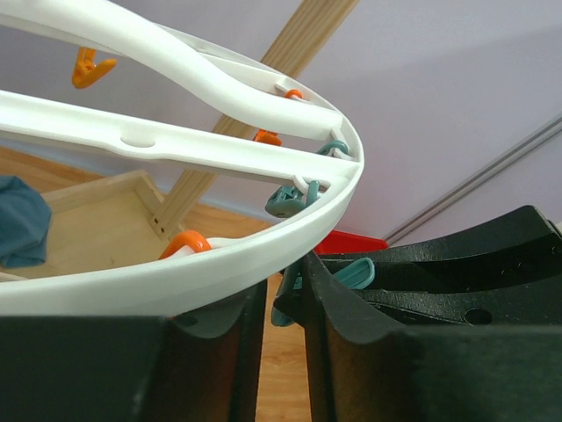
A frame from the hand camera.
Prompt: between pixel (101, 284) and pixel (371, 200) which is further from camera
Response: Pixel (371, 200)

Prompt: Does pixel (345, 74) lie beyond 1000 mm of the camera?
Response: No

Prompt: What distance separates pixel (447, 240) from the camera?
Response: 167 mm

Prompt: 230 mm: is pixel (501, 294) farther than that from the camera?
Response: No

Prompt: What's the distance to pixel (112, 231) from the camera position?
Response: 622 mm

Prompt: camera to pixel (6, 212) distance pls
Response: 484 mm

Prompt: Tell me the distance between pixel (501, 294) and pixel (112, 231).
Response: 631 mm

